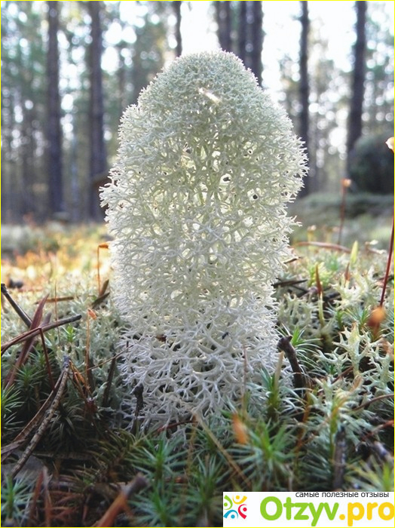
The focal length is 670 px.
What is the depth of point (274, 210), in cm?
18.6
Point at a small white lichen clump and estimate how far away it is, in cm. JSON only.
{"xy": [201, 232], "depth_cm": 18.0}
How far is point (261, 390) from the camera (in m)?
0.182
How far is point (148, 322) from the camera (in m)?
0.191
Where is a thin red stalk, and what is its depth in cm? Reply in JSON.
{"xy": [387, 265], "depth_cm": 18.8}
